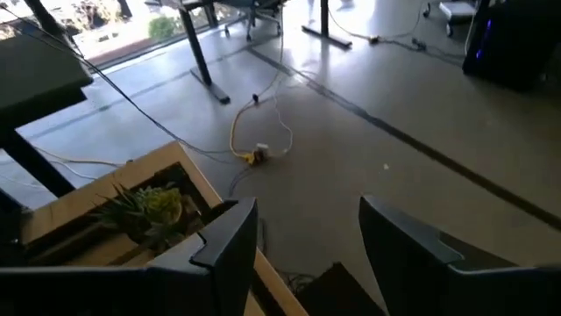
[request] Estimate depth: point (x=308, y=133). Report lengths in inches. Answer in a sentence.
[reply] In this image, the depth of point (x=308, y=133) is roughly 77.9 inches.
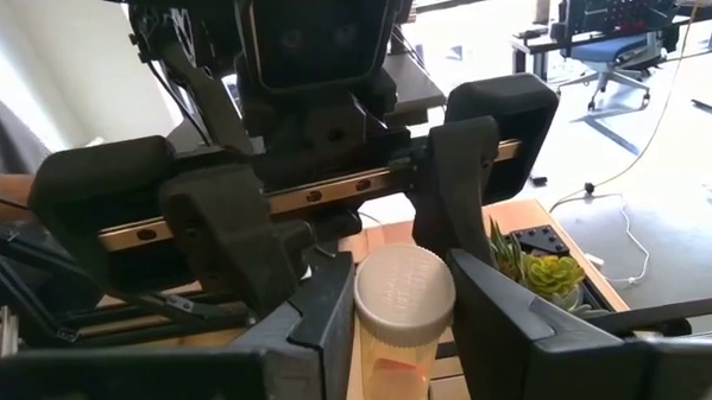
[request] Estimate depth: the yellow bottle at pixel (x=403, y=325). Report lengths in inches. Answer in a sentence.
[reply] In this image, the depth of the yellow bottle at pixel (x=403, y=325) is roughly 3.4 inches.
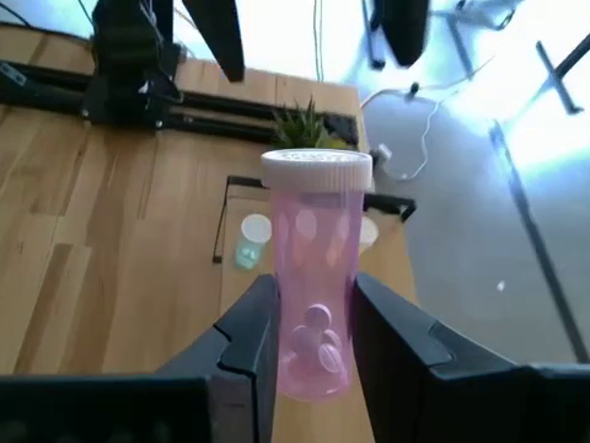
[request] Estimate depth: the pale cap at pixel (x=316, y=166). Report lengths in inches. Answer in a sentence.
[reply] In this image, the depth of the pale cap at pixel (x=316, y=166) is roughly 3.5 inches.
